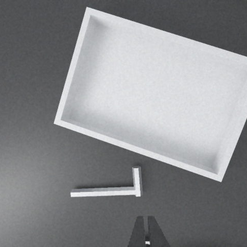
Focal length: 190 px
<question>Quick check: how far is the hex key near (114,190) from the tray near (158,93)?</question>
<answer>about 11.3 cm</answer>
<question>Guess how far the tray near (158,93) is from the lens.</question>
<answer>about 19.3 cm</answer>
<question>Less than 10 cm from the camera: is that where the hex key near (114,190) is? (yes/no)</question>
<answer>no</answer>
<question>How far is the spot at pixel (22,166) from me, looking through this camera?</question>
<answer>about 22.9 cm</answer>
